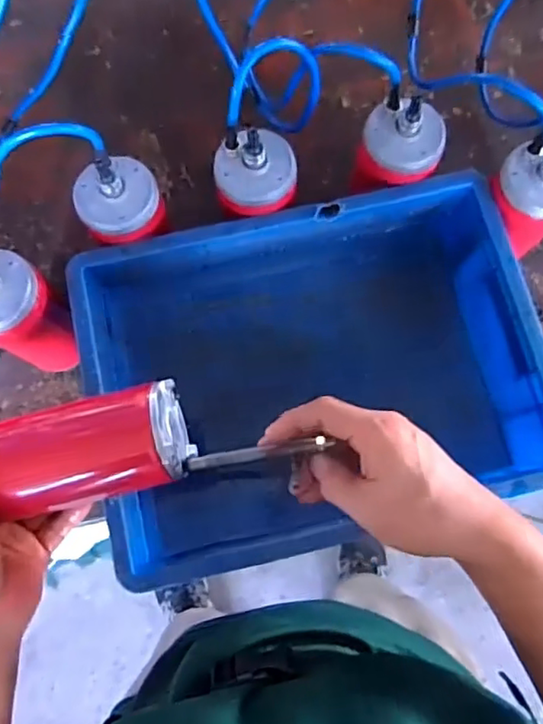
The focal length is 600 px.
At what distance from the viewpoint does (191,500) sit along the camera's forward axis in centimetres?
62.1

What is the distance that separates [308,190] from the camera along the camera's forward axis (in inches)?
28.06

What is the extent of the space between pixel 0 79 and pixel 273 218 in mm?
456

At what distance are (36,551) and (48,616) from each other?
3.267 ft

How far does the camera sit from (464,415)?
624mm

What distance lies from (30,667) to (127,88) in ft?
3.960

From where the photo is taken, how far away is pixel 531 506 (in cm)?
137.9

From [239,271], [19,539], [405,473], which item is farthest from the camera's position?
[239,271]

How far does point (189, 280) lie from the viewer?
2.037 feet

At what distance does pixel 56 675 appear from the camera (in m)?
1.321

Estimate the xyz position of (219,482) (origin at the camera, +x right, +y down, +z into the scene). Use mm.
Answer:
(-54, 124, 625)

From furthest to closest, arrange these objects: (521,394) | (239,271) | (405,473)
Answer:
(239,271) > (521,394) > (405,473)

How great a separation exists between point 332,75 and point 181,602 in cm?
106.8

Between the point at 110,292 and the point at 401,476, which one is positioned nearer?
the point at 401,476

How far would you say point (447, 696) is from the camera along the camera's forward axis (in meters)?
0.387

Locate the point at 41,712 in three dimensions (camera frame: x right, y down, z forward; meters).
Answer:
(-0.485, 0.738, 1.302)

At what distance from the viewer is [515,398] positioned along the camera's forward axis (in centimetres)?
58.0

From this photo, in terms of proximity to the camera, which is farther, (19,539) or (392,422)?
(19,539)

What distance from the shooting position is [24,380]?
2.203ft

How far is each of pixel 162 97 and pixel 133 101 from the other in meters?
0.037

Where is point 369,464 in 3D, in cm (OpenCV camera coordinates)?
(6.4, 6.7, 39.6)

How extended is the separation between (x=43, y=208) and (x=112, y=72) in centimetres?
20.0
